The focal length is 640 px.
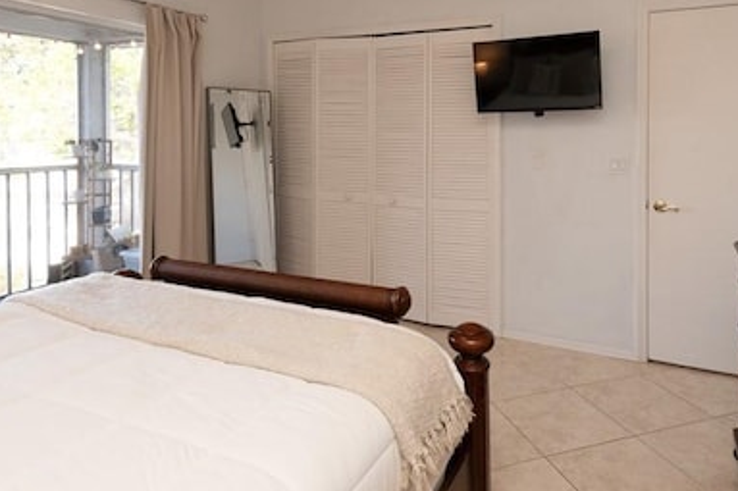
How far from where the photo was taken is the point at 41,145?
152 inches

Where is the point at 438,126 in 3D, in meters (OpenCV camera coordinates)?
(0.46, -0.80, 4.28)

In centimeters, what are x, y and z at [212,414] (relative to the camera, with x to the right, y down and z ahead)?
(-32, 35, 130)

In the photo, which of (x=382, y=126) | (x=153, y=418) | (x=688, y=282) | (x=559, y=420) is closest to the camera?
(x=153, y=418)

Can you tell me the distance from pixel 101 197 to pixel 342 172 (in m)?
1.65

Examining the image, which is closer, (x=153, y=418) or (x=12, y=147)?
(x=153, y=418)

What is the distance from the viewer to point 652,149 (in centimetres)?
369

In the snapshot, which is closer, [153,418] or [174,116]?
[153,418]

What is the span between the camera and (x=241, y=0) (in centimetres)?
458

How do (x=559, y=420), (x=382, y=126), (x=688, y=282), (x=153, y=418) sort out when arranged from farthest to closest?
(x=382, y=126)
(x=688, y=282)
(x=559, y=420)
(x=153, y=418)

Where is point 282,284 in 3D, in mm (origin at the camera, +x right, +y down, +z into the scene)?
(-311, 139, 2276)

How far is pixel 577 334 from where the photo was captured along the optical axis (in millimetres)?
4026

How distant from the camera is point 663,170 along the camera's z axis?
12.1ft

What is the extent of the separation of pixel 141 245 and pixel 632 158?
2.97m

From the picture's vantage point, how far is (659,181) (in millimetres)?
3692

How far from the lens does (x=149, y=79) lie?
378 cm

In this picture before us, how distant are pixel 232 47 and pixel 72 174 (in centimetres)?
140

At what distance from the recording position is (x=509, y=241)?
13.7 feet

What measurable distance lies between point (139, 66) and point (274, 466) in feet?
11.1

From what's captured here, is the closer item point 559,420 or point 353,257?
point 559,420

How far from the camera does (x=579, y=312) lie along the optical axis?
4.01 meters

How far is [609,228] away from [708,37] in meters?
1.16

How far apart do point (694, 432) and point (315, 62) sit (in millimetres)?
3355
